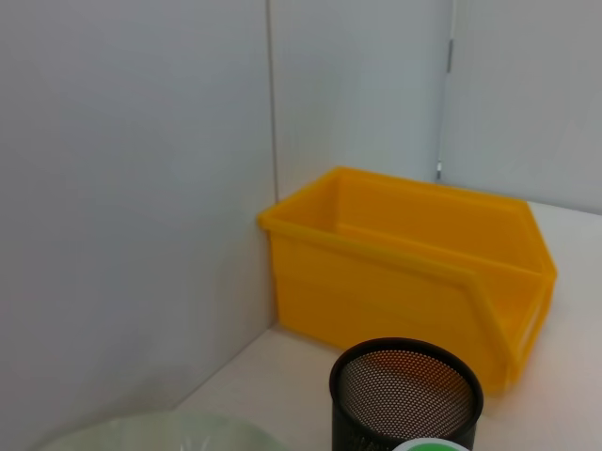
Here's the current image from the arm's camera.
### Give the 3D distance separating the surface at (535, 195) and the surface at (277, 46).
Estimated: 48.6 cm.

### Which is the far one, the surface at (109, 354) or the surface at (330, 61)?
The surface at (330, 61) is the farther one.

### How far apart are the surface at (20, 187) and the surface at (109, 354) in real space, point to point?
The distance is about 13.2 cm.

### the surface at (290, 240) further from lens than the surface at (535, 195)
no

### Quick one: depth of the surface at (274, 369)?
Around 48.2 cm.

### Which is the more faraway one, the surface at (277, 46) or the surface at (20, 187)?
The surface at (277, 46).

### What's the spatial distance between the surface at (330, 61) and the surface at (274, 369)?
Around 27.9 cm, point to point.

